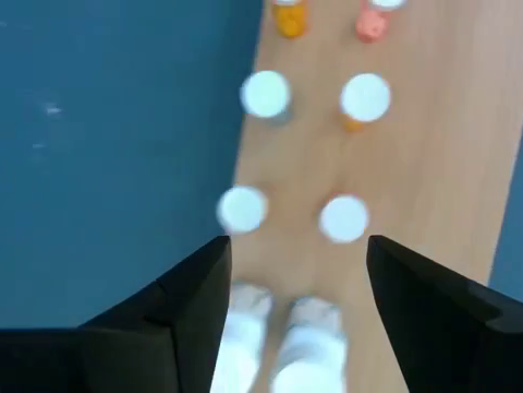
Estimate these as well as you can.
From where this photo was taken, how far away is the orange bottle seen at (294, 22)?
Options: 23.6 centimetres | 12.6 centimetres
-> 23.6 centimetres
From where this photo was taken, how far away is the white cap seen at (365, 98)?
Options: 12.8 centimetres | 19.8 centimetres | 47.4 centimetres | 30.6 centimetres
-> 19.8 centimetres
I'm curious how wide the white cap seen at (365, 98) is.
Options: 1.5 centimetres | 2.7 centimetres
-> 2.7 centimetres
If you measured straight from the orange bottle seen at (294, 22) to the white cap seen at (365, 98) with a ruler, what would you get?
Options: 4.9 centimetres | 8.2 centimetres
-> 8.2 centimetres
